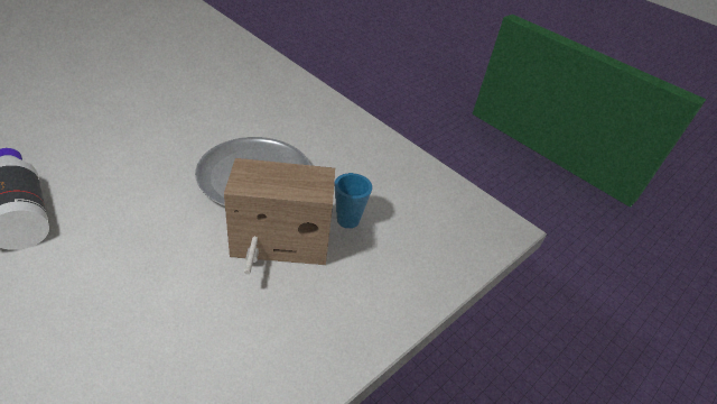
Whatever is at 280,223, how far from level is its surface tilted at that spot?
90°.
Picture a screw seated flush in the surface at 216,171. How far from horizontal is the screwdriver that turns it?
88°.
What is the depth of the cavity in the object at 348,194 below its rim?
0.057 meters.
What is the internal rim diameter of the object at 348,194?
0.038 meters.
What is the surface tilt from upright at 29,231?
0°.
